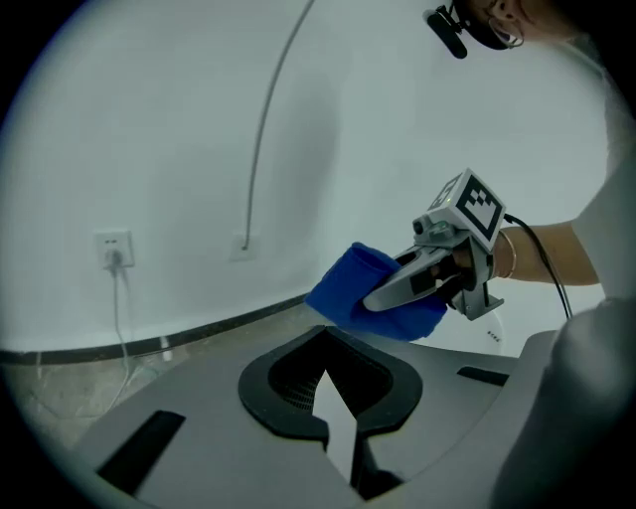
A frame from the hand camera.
more remote of the spot at pixel (377, 207) and the cloth at (343, 288) ... spot at pixel (377, 207)
the spot at pixel (248, 225)/the spot at pixel (365, 307) farther from lens ... spot at pixel (248, 225)
the spot at pixel (268, 219) → the cloth at (343, 288) length (centimeters) ... 39
estimated depth of the spot at pixel (442, 251) (centimeters) ... 12
